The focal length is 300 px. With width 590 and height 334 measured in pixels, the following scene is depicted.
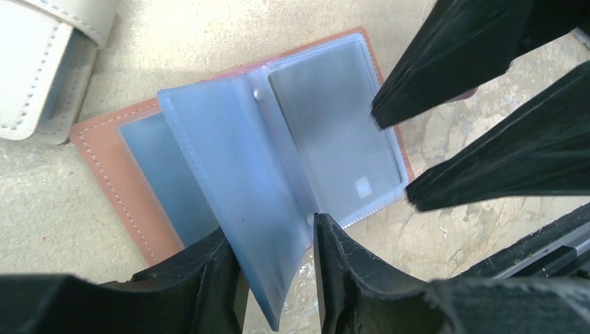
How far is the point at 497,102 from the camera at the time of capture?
9.64 inches

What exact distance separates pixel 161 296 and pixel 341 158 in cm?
12.4

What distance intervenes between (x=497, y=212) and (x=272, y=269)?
8.86 inches

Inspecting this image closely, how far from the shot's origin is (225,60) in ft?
0.486

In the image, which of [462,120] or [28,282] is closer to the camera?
[28,282]

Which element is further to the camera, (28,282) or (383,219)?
(383,219)

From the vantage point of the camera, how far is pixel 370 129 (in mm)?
168

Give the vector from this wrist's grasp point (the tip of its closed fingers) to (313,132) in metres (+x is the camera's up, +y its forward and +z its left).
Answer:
(0.043, 0.005, -0.015)

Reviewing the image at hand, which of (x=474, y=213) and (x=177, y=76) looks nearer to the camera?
(x=177, y=76)

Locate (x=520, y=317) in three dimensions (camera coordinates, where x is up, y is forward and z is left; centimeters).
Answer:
(-1.5, 3.0, -2.3)

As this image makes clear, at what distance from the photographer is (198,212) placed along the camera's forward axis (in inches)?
5.56

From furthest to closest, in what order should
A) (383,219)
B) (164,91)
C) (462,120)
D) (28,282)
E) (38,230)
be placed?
(462,120), (383,219), (38,230), (164,91), (28,282)

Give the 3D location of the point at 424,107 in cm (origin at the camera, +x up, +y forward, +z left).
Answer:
(2.5, 12.2, -5.1)

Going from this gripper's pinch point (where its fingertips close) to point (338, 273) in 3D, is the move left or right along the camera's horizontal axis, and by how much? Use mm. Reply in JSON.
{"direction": "right", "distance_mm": 17}

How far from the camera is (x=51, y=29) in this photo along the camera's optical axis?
9.7 centimetres

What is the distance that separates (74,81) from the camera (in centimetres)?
11.8

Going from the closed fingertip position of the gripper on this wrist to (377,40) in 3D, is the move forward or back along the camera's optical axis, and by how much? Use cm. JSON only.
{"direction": "forward", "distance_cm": 4.0}

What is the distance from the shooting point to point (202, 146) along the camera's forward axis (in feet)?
0.324

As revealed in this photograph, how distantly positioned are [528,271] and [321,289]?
270 mm

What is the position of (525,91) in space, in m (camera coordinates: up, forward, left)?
(0.068, 0.261, -0.200)

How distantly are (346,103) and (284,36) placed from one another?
4.9 cm

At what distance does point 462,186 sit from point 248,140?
84mm

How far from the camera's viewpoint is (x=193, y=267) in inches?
3.10

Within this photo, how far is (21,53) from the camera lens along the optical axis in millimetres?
93

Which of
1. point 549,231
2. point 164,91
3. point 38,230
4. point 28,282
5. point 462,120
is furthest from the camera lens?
point 549,231

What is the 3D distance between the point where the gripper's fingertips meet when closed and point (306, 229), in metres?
0.016

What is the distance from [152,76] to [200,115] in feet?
0.169
